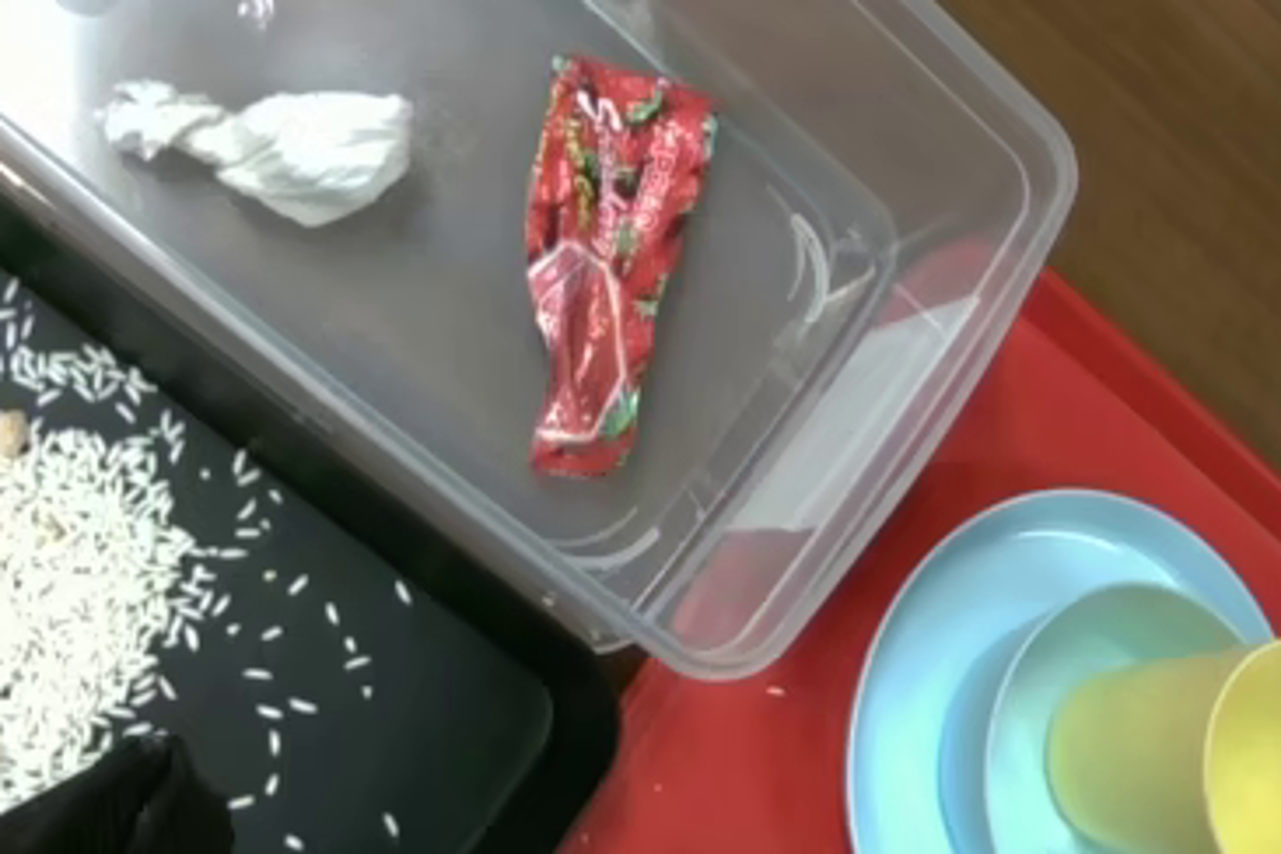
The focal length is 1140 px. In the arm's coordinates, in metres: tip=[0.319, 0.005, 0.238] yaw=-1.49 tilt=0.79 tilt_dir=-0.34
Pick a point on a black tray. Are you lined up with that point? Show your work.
Black tray: at (474, 747)
Going straight down, the gripper lands at: (432, 714)
Offset right in the picture ~ 0.011 m
Offset up in the picture ~ -0.009 m
Picture right, in the arm's axes = (cos(yaw), sin(yaw)) = (cos(-1.49), sin(-1.49)) = (0.081, -0.997)
Picture up, in the arm's axes = (-sin(yaw), cos(yaw)) = (0.997, 0.081)
Move = offset right * picture right + offset up * picture up = 0.011 * (0.081, -0.997) + (-0.009) * (0.997, 0.081) = (-0.008, -0.012) m
New position = tip + move = (0.319, 0.005) + (-0.008, -0.012) = (0.311, -0.007) m
Length of the move = sqrt((-0.008)**2 + (-0.012)**2) = 0.014 m
Lined up (within 0.02 m)? 0.014 < 0.02, so yes
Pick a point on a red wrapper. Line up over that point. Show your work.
Red wrapper: at (631, 124)
Going straight down, the gripper lands at: (432, 714)
Offset right in the picture ~ 0.045 m
Offset up in the picture ~ 0.182 m
Picture right, in the arm's axes = (cos(yaw), sin(yaw)) = (cos(-1.49), sin(-1.49)) = (0.081, -0.997)
Picture up, in the arm's axes = (-sin(yaw), cos(yaw)) = (0.997, 0.081)
Move = offset right * picture right + offset up * picture up = 0.045 * (0.081, -0.997) + 0.182 * (0.997, 0.081) = (0.185, -0.030) m
New position = tip + move = (0.319, 0.005) + (0.185, -0.030) = (0.504, -0.025) m
Length of the move = sqrt(0.185**2 + (-0.030)**2) = 0.187 m
Lined up to begin with (within 0.02 m)? 0.187 >= 0.02, so no
